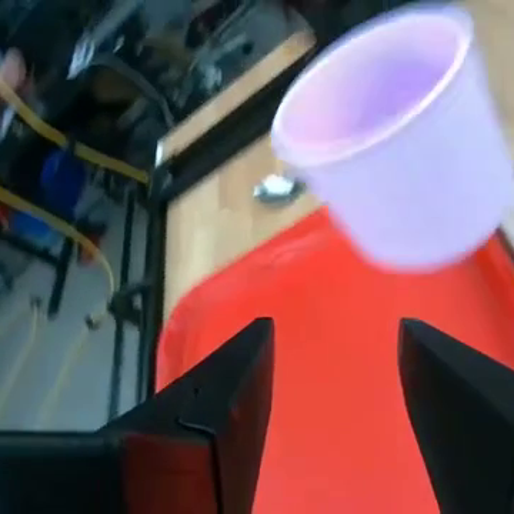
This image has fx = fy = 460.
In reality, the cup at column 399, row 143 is nine centimetres wide.
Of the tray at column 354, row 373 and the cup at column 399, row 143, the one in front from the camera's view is the cup.
